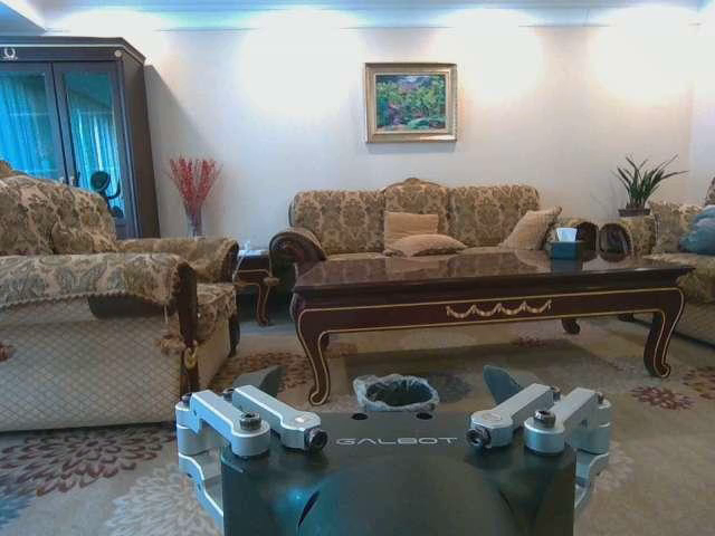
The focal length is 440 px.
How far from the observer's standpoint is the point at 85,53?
3140 millimetres

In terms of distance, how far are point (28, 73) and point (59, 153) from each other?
1.936 ft

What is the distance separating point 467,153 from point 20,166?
3571mm

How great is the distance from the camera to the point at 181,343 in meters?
1.454

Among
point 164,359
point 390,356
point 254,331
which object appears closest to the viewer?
point 164,359

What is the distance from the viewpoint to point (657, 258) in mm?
2574

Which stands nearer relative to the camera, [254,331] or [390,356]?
[390,356]

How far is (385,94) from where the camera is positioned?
12.371ft

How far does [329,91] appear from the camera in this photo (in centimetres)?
374.0

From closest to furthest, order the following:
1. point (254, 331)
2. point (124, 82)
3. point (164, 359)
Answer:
point (164, 359)
point (254, 331)
point (124, 82)

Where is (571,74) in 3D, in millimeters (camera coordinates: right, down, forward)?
(1885, -1779, 3884)

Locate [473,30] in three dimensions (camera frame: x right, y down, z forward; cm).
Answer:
(98.0, -210.3, 377.3)

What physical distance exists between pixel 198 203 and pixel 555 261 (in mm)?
2782

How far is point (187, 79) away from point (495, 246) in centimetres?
291.0

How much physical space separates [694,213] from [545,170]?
58.86 inches

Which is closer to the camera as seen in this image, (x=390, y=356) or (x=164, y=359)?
(x=164, y=359)

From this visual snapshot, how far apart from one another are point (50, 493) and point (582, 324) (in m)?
2.824

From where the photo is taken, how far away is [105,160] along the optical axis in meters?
3.348

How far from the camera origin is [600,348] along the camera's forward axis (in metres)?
2.383

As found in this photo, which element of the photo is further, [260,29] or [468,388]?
[260,29]

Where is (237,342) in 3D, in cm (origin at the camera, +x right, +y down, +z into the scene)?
(-70.6, 39.5, 254.4)

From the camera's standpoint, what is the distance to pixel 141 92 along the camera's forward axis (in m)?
3.503

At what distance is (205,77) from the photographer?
11.963ft
